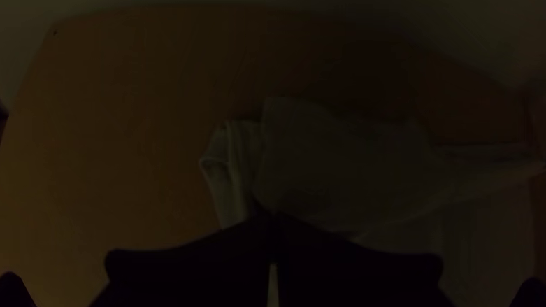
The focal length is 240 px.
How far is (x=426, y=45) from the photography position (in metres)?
0.367

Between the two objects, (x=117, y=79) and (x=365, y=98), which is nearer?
(x=117, y=79)

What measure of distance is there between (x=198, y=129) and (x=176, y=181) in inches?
2.09

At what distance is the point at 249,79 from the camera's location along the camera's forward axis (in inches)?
9.89

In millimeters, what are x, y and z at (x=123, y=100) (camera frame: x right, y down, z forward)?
(-157, -56, 215)

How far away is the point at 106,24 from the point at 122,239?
0.987ft

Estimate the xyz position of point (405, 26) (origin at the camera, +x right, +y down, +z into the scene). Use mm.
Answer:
(232, -223, 333)

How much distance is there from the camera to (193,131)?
21.6cm

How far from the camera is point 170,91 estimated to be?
22.9cm

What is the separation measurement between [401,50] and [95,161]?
1.483 feet

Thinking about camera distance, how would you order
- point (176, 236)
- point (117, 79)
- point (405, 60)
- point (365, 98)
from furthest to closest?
point (405, 60) > point (365, 98) > point (117, 79) > point (176, 236)

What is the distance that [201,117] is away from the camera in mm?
224

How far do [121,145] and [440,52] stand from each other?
55.9cm

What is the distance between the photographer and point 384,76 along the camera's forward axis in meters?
0.294

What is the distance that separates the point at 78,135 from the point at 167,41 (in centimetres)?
15.3

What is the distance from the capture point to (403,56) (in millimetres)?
330

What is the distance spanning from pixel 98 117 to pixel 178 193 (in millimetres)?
126

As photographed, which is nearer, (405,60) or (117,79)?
(117,79)

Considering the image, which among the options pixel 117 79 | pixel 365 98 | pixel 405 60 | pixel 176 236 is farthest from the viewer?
pixel 405 60

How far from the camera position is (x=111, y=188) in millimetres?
181

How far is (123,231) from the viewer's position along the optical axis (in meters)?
0.169

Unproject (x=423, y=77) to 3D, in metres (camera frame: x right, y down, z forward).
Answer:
(0.241, -0.123, 0.320)

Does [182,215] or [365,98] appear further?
[365,98]
